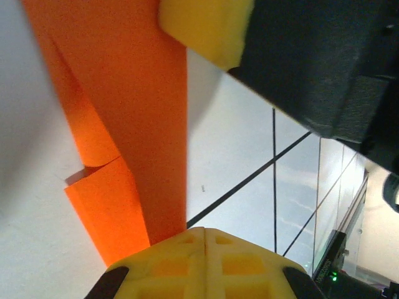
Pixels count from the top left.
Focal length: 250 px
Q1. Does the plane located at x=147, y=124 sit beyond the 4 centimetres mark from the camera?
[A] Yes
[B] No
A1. [A] Yes

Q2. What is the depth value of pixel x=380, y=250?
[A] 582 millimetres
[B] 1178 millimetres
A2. [A] 582 millimetres

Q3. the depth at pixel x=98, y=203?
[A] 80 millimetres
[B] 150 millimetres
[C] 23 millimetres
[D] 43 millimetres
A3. [A] 80 millimetres

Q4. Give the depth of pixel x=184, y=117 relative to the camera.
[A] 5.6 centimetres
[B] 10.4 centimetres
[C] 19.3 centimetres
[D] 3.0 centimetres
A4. [B] 10.4 centimetres

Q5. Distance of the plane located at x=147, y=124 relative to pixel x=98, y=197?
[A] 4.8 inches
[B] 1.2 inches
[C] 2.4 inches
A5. [B] 1.2 inches

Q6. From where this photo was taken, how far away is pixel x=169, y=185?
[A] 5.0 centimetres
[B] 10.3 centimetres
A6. [B] 10.3 centimetres

